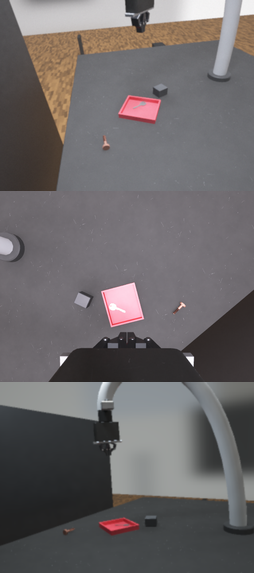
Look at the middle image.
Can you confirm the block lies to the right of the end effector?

no

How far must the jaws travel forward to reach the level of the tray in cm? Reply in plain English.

In the gripper's forward direction, the gap from the tips to the tray measures 26.2 cm.

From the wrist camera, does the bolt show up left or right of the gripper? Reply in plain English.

The side of the gripper that the bolt is on is the right.

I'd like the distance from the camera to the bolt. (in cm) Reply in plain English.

The depth of the bolt is 39.1 cm.

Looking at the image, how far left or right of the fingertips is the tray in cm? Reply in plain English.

The lateral offset of the tray from the gripper fingertips is 0.8 cm left.

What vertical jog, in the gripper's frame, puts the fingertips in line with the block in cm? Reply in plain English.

Relative to where the jaws point in the wrist view, the block is 0.7 cm up.

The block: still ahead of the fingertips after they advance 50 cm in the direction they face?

no

